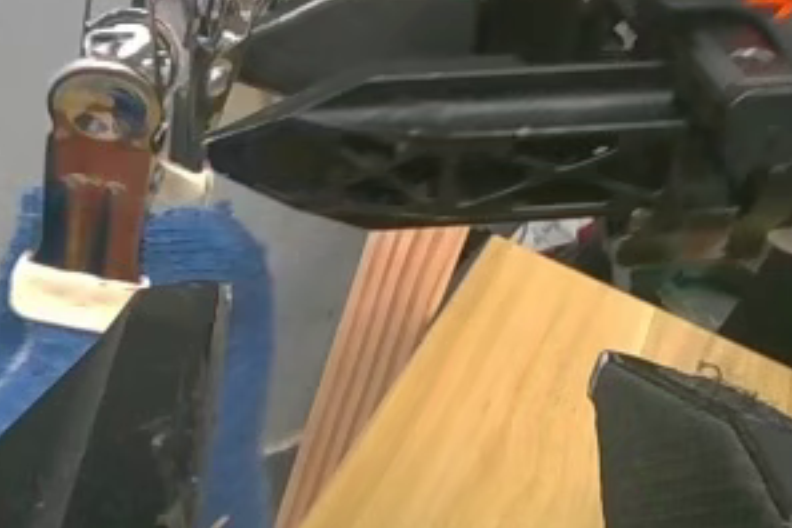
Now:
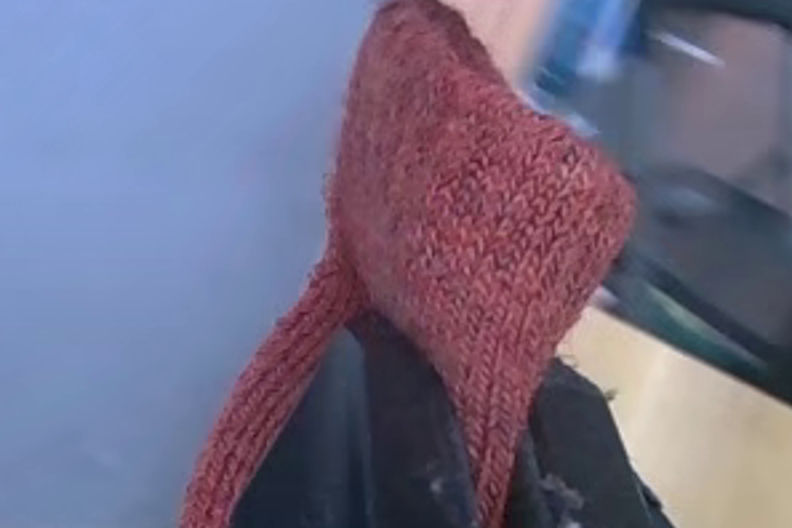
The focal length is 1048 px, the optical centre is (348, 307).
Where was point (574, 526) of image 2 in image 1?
on the gripper
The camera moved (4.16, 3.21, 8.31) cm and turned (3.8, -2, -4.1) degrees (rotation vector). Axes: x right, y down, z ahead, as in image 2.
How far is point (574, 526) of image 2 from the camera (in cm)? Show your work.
Same point in image 1: it moves with the camera, so can't triangulate
Depth ≈ 6.6 cm
